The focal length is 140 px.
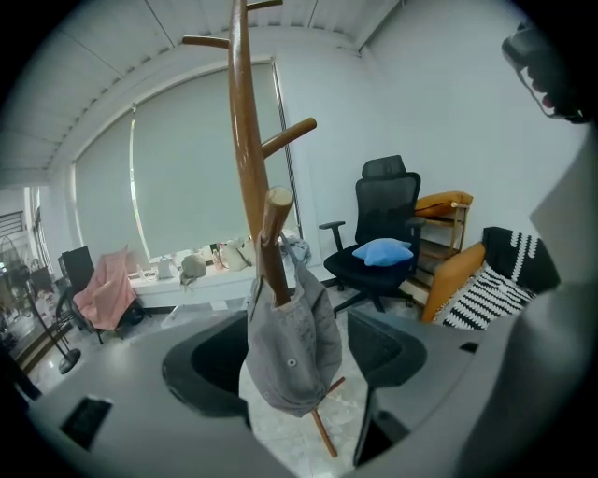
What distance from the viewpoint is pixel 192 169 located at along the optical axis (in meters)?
1.161

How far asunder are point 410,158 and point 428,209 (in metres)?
0.722

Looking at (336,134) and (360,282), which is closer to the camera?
(360,282)

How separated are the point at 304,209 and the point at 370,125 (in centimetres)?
115.3

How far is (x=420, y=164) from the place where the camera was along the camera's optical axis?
38.90 inches

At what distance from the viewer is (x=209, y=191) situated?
1.251 meters

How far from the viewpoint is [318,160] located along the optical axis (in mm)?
1140

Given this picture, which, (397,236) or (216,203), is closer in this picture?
(397,236)

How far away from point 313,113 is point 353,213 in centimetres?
102.3

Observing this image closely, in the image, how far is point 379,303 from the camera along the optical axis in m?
0.915

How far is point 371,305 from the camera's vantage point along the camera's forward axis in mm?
1006

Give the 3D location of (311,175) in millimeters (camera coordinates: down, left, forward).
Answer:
(-581, -117, 1164)

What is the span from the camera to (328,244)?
134.5cm

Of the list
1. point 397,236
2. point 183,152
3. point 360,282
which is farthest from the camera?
point 183,152

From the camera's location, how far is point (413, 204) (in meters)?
0.834

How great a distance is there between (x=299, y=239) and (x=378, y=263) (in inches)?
31.74

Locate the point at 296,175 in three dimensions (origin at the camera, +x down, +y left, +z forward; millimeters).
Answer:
(-600, 14, 1204)

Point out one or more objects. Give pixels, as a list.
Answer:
- peg [274, 237]
